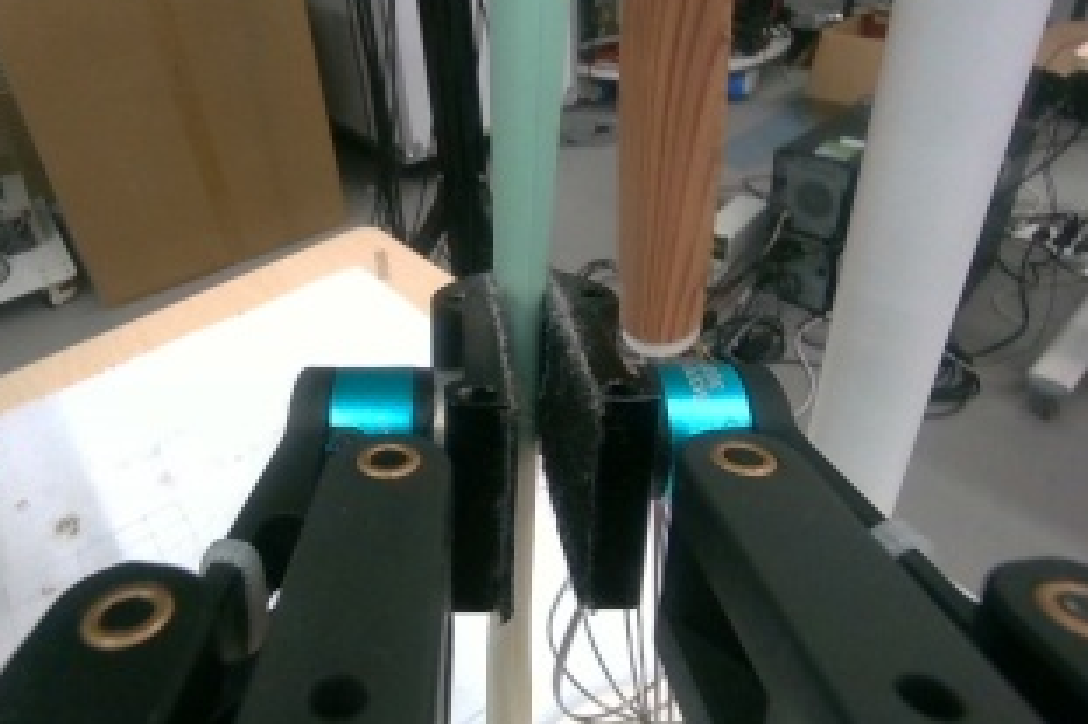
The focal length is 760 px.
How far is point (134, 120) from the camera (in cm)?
186.2
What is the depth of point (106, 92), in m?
1.804
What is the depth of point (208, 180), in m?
2.018
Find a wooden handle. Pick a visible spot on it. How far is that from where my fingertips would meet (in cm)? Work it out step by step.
Where the fingertips would meet: at (502, 353), depth ~ 11.2 cm
Wooden handle: at (659, 61), depth ~ 11.9 cm
Forward = object depth - fingertip depth = 11.9 - 11.2 = 0.7 cm
Right of the fingertips ~ 2.5 cm
Down from the fingertips ~ -4.5 cm
Distance = sqrt(forward**2 + right**2 + down**2) = sqrt(0.7**2 + 2.5**2 + (-4.5)**2) = 5.2 cm
